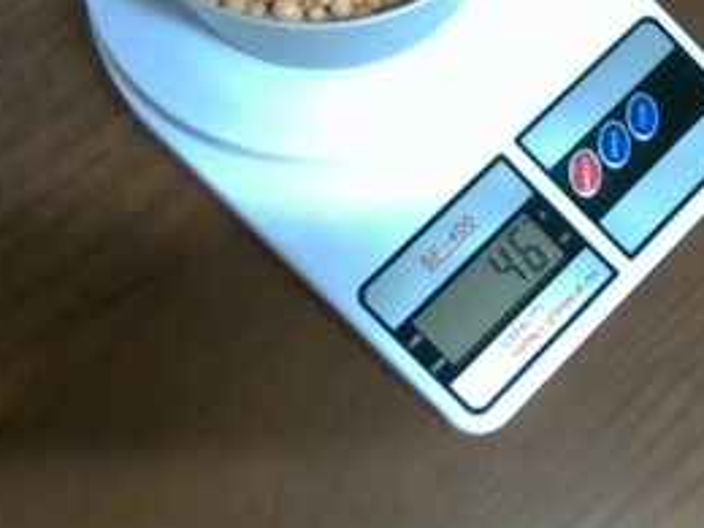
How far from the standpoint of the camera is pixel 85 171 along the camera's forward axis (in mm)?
320

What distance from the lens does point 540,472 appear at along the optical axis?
0.279m

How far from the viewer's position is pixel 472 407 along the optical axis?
271 mm

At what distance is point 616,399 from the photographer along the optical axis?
28.4 cm

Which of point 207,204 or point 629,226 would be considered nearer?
point 629,226

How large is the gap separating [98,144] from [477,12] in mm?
136

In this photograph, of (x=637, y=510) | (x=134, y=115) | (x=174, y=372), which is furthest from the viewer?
(x=134, y=115)

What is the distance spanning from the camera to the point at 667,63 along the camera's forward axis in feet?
0.966

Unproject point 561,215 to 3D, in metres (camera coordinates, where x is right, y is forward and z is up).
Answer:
(0.069, 0.284, 0.016)

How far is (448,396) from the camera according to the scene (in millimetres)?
272

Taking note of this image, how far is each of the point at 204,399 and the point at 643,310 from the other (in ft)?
0.490

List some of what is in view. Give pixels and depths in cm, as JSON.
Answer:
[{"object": "scale", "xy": [678, 163], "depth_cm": 28.8}]

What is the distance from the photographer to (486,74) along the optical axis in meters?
0.293

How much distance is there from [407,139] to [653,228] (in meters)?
0.086

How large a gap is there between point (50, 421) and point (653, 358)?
0.198 metres

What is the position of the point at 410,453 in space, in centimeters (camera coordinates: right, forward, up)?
(1.9, 28.5, -6.2)

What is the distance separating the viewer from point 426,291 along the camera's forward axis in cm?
27.8
